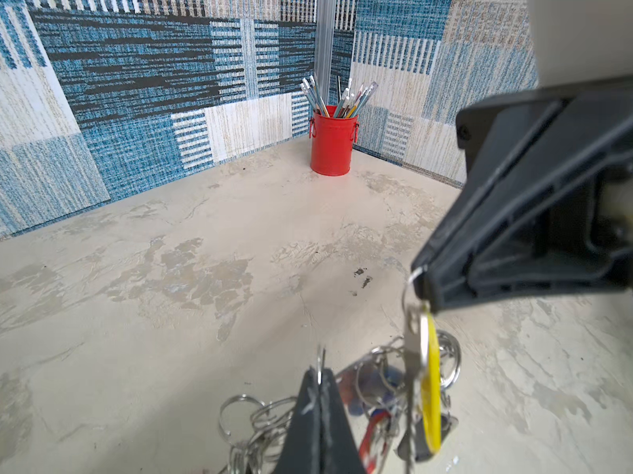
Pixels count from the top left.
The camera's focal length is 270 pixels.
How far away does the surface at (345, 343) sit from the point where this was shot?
The depth is 290mm.
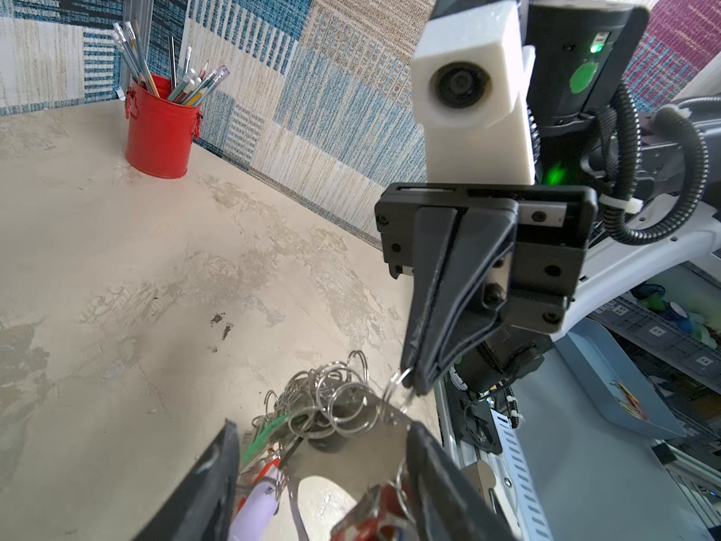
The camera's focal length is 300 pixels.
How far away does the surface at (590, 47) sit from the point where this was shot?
The depth is 169mm.
